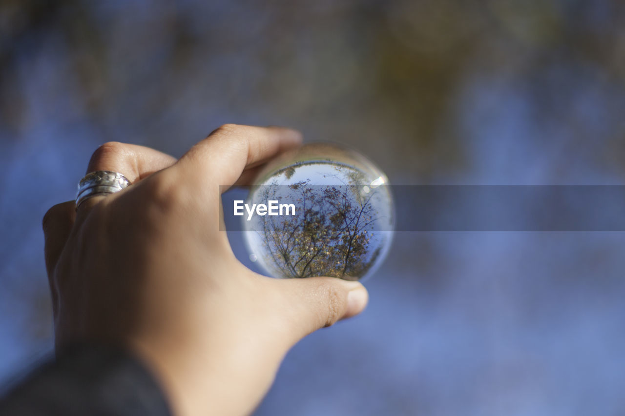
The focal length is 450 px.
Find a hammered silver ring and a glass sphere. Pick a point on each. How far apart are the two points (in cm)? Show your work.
Hammered silver ring: at (100, 185), depth ≈ 17.0 cm
Glass sphere: at (320, 214), depth ≈ 17.5 cm
Difference in the image plane ≈ 8.5 cm
Depth difference = 17.5 - 17.0 = 0.5 cm
Straight-line distance = √(difference in the image plane² + depth difference²) = √(8.5² + 0.5²) = 8.5 cm
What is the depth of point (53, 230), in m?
0.190
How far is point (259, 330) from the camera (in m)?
0.141
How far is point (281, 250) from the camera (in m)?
0.176
